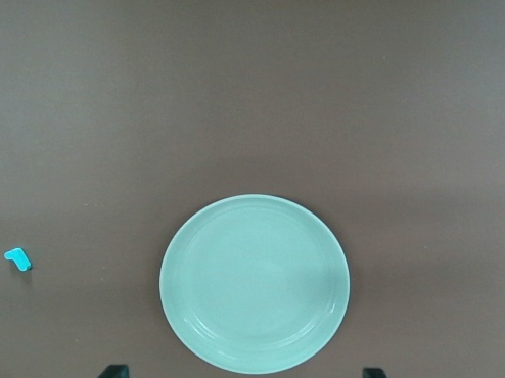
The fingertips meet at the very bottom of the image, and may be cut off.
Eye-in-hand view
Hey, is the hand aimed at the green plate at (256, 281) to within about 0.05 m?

Yes

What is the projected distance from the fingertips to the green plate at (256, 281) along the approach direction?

0.27 m

